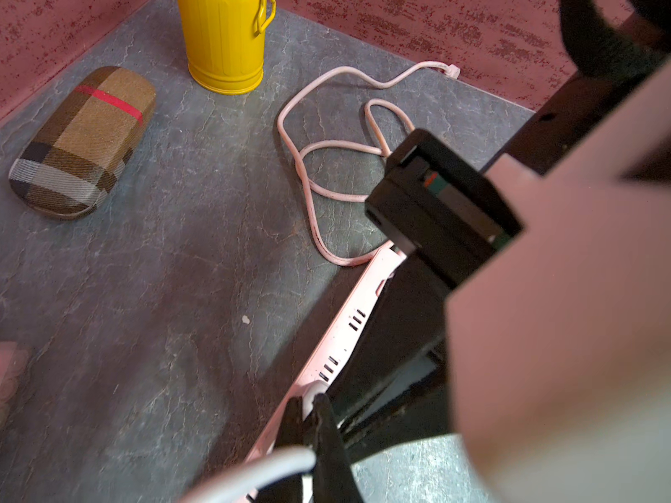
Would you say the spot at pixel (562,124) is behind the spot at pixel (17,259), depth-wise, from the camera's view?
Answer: no
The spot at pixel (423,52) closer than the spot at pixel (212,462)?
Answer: no
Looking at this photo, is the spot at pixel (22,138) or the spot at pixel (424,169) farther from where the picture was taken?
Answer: spot at pixel (22,138)
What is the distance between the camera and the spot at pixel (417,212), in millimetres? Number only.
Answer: 87
